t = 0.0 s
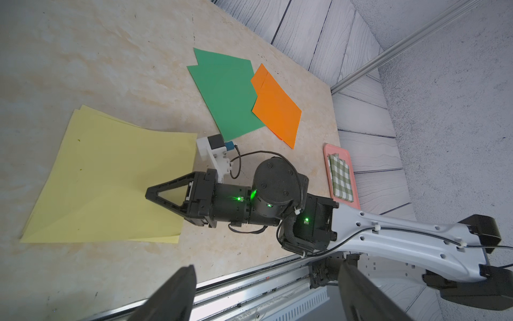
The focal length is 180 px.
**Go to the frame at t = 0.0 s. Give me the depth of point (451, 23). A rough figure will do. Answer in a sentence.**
The depth of point (451, 23) is 0.63 metres.

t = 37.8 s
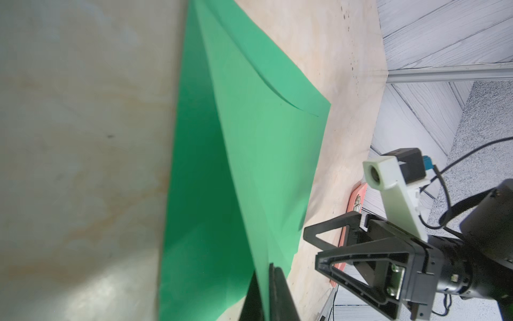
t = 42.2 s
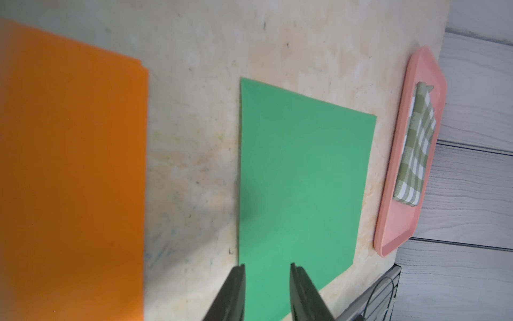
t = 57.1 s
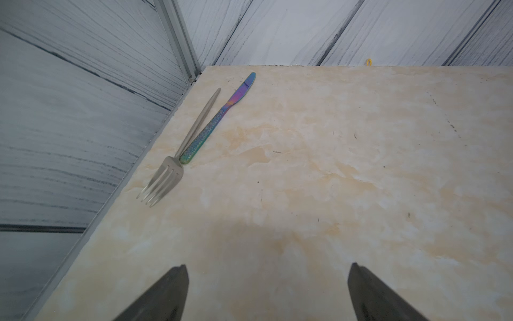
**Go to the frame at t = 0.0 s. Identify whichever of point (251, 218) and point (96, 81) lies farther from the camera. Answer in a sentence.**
Seen from the camera, of point (251, 218) and point (96, 81) the further one is point (96, 81).

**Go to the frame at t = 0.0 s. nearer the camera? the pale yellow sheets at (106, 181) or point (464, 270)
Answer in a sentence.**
Weighing the pale yellow sheets at (106, 181) against point (464, 270) for camera distance, the nearer is point (464, 270).

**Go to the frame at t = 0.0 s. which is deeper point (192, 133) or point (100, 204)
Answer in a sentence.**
Of point (192, 133) and point (100, 204), the more remote from the camera is point (192, 133).

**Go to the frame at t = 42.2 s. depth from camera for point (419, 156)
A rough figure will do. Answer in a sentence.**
The depth of point (419, 156) is 0.30 metres.

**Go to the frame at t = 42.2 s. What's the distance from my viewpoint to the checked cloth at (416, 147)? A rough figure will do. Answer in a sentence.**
The estimated depth of the checked cloth at (416, 147) from the camera is 0.28 metres.

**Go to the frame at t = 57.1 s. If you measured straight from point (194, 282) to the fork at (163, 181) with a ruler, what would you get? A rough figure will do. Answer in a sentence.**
Between point (194, 282) and the fork at (163, 181), the distance is 0.11 metres.

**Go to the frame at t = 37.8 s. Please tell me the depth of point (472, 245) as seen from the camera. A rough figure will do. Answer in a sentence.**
Point (472, 245) has a depth from the camera of 0.17 metres.

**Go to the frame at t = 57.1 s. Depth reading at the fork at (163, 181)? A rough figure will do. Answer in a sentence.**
The photo places the fork at (163, 181) at a depth of 0.20 metres.

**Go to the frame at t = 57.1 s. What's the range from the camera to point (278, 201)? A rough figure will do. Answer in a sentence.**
The estimated depth of point (278, 201) from the camera is 0.18 metres.

